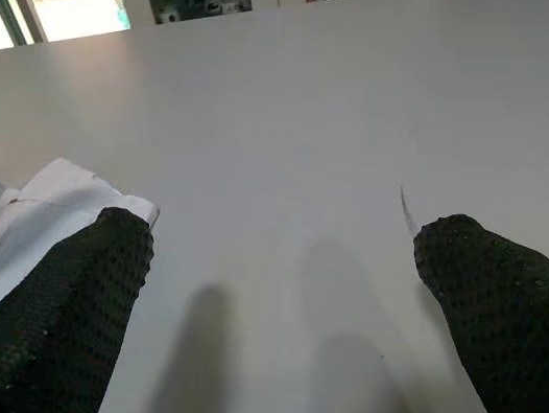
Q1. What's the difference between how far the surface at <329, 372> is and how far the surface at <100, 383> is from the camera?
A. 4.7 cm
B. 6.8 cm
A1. A.

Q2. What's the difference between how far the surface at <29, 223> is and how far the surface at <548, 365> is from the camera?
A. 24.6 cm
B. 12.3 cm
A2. B.

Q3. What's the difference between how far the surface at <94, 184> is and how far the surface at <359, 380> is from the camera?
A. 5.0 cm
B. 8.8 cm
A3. B.

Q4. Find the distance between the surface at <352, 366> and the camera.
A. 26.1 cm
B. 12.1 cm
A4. B.

